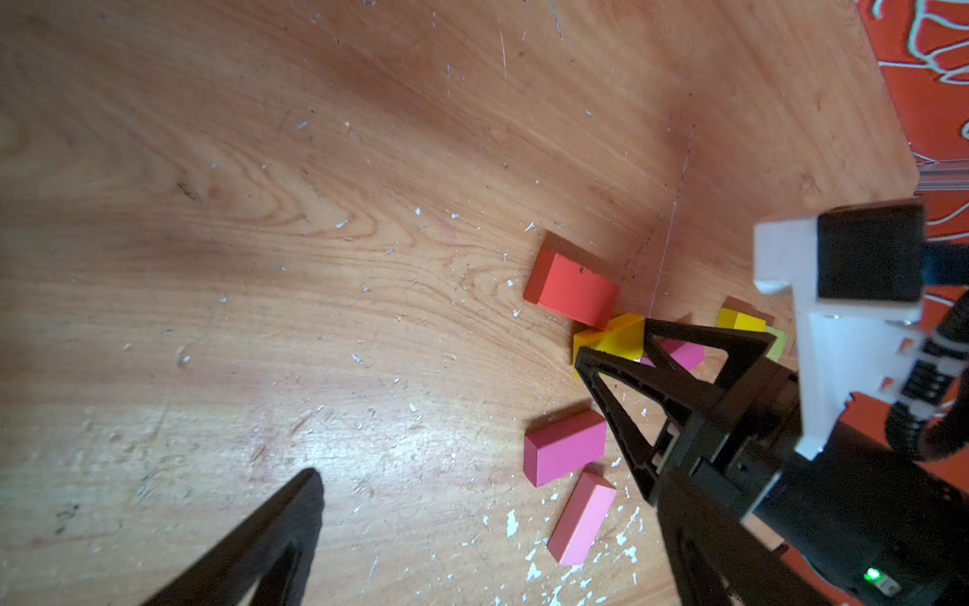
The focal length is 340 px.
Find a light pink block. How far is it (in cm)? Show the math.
Pixel: (590, 501)
Edge pixels: (563, 512), (599, 529)
Size in the image = sqrt((599 - 563)**2 + (529 - 512)**2) = 40 px
Actual size ~ 3.1 cm
Distance = focal length * actual size / size in the image = 340 * 3.1 / 40 = 26.4 cm
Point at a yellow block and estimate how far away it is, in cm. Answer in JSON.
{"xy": [621, 339], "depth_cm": 22.1}
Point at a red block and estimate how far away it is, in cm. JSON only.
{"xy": [567, 289], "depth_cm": 19.5}
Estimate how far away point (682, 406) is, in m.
0.18
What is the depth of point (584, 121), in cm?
19.2
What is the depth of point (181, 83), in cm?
11.0
